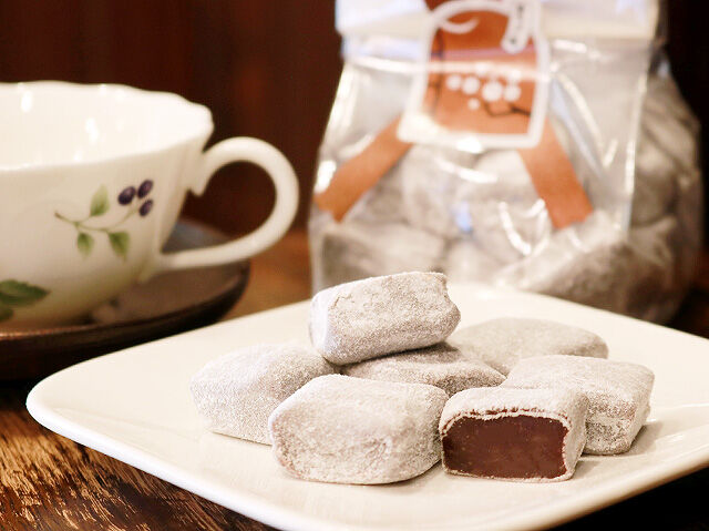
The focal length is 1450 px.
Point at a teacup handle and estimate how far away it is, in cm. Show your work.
Pixel: (252, 238)
Opposite edges: (143, 279), (279, 152)
Span in pixels = sqrt((279 - 143)^2 + (279 - 152)^2) = 186 px
Real span ≈ 4.8 cm
Distance from the camera = focal length * real span / span in pixels = 1450 * 4.8 / 186 = 37.4 cm
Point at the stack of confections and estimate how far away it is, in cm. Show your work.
Pixel: (423, 389)
Opposite edges: (191, 386), (646, 399)
Span in pixels = sqrt((646 - 191)^2 + (399 - 386)^2) = 455 px
Real span ≈ 8.9 cm
Distance from the camera = focal length * real span / span in pixels = 1450 * 8.9 / 455 = 28.4 cm
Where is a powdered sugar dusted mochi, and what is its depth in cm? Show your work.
Pixel: (359, 430)
Opposite edges: (270, 432), (437, 426)
Span in pixels = sqrt((437 - 270)^2 + (432 - 426)^2) = 167 px
Real span ≈ 3.1 cm
Distance from the camera = focal length * real span / span in pixels = 1450 * 3.1 / 167 = 26.9 cm
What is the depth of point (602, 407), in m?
0.282
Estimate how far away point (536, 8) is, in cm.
36.9
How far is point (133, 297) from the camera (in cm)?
38.5
